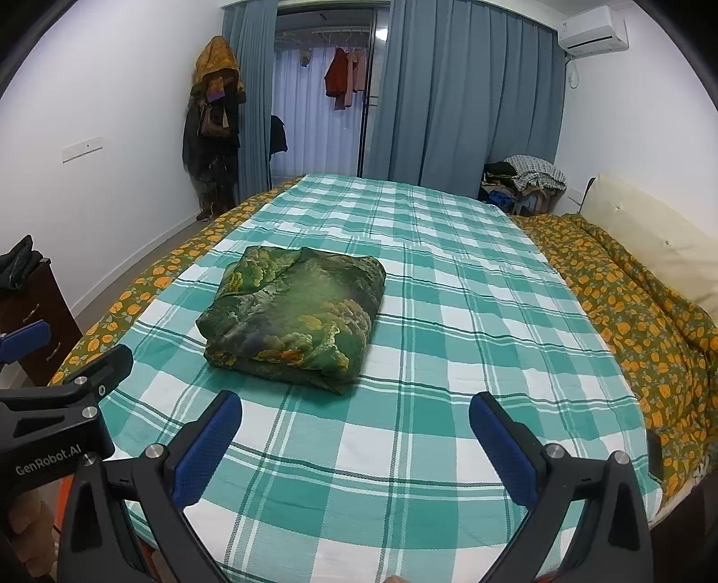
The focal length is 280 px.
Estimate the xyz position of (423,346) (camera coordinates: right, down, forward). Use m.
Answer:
(0.134, 0.069, 0.503)

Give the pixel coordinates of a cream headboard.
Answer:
(651, 233)

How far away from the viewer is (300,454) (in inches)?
12.68

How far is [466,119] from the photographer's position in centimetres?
174.0

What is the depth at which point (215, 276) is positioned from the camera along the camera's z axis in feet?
2.004

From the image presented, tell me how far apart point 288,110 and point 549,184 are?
3300 mm

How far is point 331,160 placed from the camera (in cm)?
334.7

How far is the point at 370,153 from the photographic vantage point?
2126mm

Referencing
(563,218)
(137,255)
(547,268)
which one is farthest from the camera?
(137,255)

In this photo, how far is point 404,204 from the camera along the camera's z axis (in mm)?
1208

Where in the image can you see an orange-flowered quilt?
[628,305]

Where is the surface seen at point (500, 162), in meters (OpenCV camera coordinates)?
(1.327, -1.323, 1.954)

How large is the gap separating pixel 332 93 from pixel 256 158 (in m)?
1.488

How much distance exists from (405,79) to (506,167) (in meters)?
1.149

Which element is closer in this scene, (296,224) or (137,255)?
(296,224)

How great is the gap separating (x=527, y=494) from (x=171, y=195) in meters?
2.691

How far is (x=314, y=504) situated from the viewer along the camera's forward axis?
0.886 ft

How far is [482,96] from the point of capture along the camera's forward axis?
1587mm

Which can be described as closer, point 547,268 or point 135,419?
point 135,419
